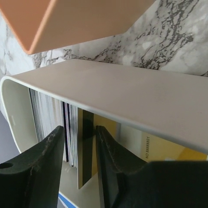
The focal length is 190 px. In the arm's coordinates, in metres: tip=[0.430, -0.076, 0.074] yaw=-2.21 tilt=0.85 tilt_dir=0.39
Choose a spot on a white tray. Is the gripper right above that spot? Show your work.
White tray: at (164, 99)
Spot straight below the gripper: (81, 130)
Offset right in the picture ≈ 0.055 m
Offset up in the picture ≈ 0.041 m
Picture right, in the arm's axes = (cos(yaw), sin(yaw)) = (cos(-2.21), sin(-2.21)) = (-0.597, -0.803)
Picture up, in the arm's axes = (-sin(yaw), cos(yaw)) = (0.803, -0.597)
Move = offset right × picture right + offset up × picture up = 0.055 × (-0.597, -0.803) + 0.041 × (0.803, -0.597) = (0.000, -0.069) m
Goal = tip + move = (0.430, -0.076) + (0.000, -0.069) = (0.430, -0.145) m
Length of the move = √(0.000² + (-0.069)²) = 0.069 m
Lined up (within 0.02 m)? 0.069 ≥ 0.02, so no
